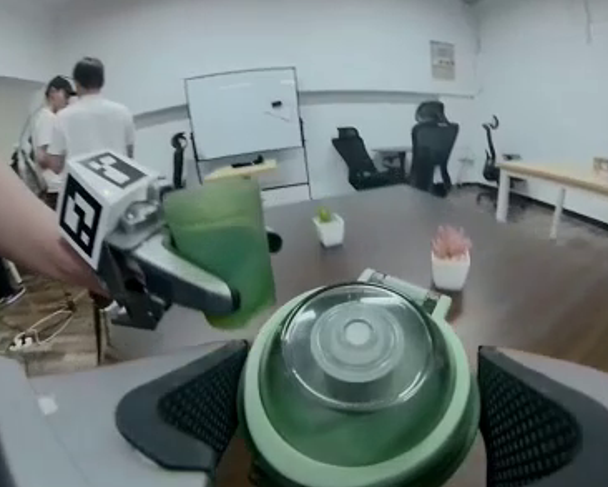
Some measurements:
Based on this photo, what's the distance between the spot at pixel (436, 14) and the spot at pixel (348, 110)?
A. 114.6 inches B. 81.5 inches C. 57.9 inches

B

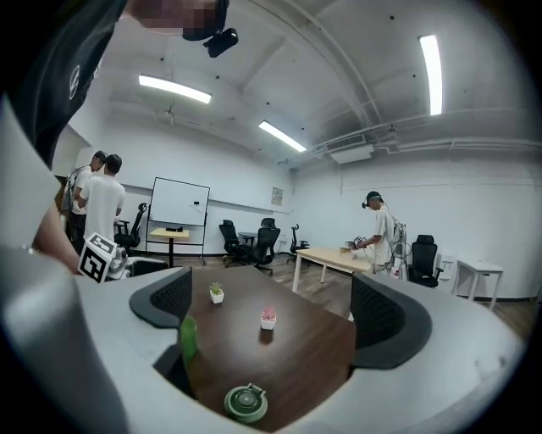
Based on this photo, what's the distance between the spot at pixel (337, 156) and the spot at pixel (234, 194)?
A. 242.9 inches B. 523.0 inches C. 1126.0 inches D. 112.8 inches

D

